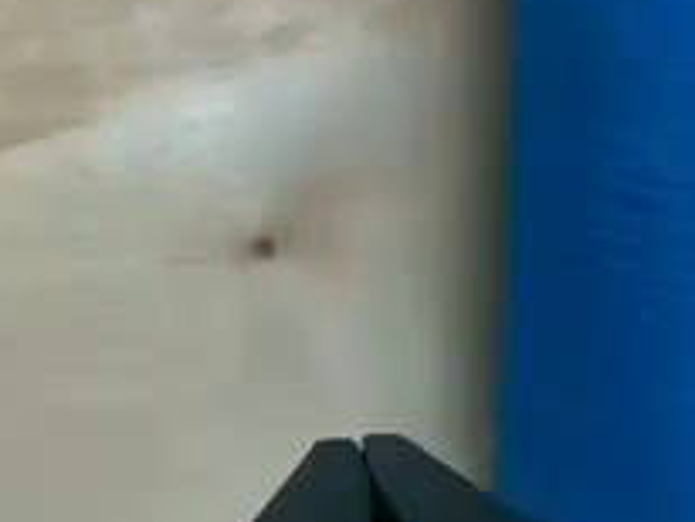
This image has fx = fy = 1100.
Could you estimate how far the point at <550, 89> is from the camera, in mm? 146 millimeters
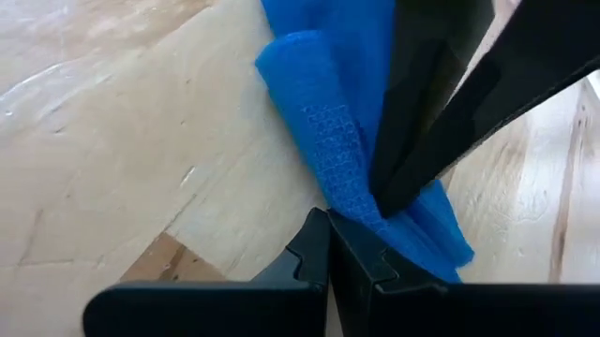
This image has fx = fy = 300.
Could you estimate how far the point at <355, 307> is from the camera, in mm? 72 millimeters
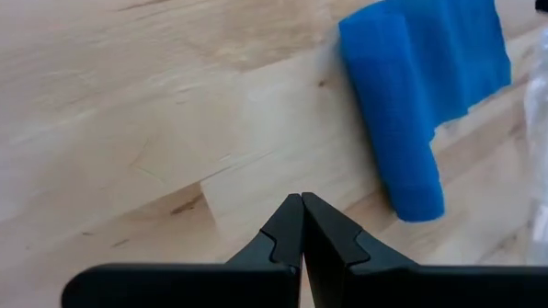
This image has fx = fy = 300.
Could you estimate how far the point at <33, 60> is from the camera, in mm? 126 millimeters
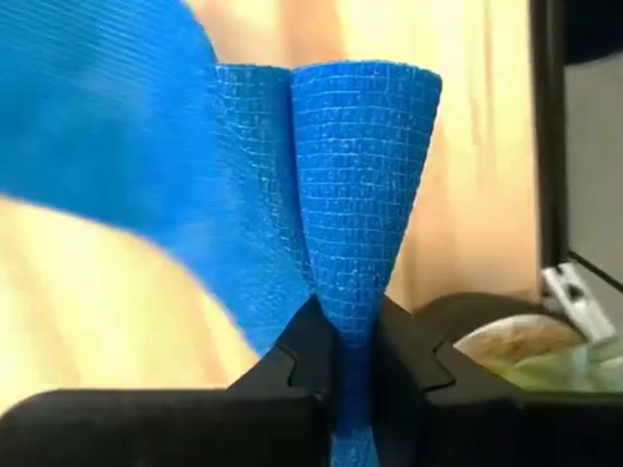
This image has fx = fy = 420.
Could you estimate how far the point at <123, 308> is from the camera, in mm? 202 millimeters
